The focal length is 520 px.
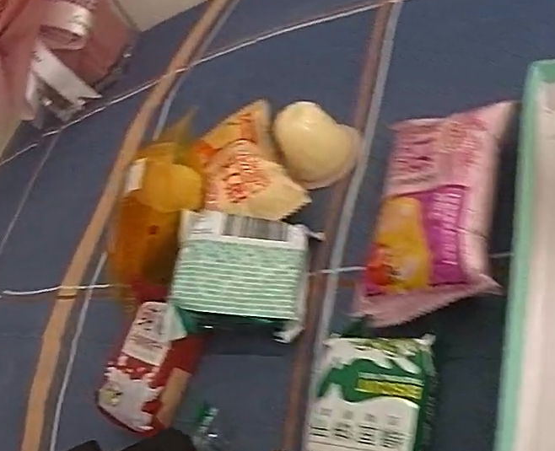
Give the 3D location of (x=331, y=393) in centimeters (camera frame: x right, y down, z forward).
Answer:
(1.8, 6.1, 18.2)

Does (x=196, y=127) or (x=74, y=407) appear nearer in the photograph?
(x=74, y=407)

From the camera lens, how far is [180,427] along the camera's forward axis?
9.76 inches

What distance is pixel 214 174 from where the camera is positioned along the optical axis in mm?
286

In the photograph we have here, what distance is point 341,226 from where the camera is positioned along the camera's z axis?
0.261 meters

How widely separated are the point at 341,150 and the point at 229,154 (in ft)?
0.203

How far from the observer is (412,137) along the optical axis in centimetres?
22.7

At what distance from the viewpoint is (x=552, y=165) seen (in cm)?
21.0

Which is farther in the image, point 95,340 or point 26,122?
point 26,122

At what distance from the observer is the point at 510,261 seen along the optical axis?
199 mm

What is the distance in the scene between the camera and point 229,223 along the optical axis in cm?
24.8

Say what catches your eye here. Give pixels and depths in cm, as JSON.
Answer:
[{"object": "glossy green-and-white pack", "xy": [371, 425], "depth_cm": 16.8}, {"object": "mint-rimmed cardboard tray", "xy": [518, 319], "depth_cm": 15.7}]

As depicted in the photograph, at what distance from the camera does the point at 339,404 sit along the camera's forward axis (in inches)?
7.01

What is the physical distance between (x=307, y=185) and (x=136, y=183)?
0.095 metres

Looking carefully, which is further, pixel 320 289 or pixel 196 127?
pixel 196 127

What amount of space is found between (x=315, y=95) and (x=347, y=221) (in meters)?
0.112

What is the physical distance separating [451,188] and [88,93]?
1.536 feet

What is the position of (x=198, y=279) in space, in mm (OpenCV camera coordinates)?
(-36, 23, 234)
